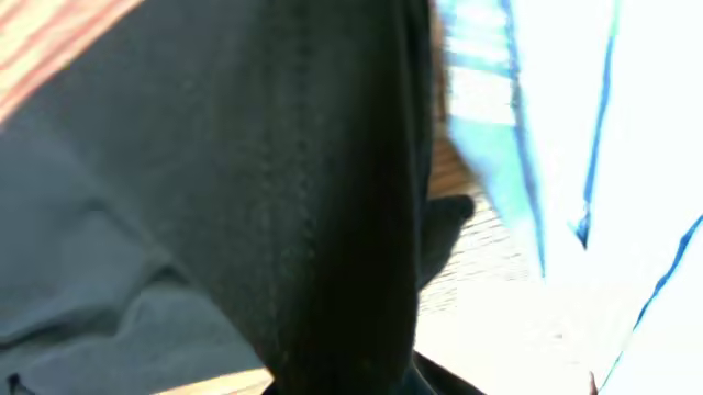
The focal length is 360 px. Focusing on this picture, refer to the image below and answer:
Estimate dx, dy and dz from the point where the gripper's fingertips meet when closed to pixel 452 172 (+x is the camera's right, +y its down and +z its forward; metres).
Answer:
(0.046, -0.045, 0.064)

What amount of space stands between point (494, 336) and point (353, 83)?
6.19 inches

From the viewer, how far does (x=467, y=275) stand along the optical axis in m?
0.183

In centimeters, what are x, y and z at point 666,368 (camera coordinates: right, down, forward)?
(15.6, 8.5, 17.4)

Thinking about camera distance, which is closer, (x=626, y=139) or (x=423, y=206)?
(x=626, y=139)

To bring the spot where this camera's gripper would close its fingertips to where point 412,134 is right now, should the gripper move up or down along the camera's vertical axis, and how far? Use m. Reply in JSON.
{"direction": "up", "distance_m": 0.061}

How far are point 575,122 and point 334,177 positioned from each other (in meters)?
0.097

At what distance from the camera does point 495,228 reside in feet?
0.551

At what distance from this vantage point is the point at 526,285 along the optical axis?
180 millimetres

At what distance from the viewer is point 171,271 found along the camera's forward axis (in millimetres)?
207

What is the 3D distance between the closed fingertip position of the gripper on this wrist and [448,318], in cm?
12.2

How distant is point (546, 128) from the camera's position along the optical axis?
131mm

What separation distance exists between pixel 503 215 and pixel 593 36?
7.7cm

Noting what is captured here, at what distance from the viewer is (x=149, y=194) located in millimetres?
186

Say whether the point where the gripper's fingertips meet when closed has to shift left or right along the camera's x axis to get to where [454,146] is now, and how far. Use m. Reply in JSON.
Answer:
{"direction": "right", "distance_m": 0.046}

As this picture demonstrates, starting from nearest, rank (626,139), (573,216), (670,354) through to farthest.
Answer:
(626,139) → (573,216) → (670,354)

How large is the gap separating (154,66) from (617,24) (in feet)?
0.571

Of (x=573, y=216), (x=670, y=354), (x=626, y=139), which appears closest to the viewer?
(x=626, y=139)

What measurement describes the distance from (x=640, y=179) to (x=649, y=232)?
2.5 centimetres

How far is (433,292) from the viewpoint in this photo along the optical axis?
19.1 centimetres

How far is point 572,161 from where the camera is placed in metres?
0.137

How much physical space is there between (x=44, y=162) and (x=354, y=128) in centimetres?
16.2

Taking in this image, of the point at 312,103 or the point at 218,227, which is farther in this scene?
the point at 218,227

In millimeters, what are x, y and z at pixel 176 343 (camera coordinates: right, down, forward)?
(-114, 98, 235)

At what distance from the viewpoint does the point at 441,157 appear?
0.512 feet

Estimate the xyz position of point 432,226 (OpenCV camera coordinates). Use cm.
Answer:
(4.0, 1.5, 17.2)

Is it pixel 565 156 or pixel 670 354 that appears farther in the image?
pixel 670 354
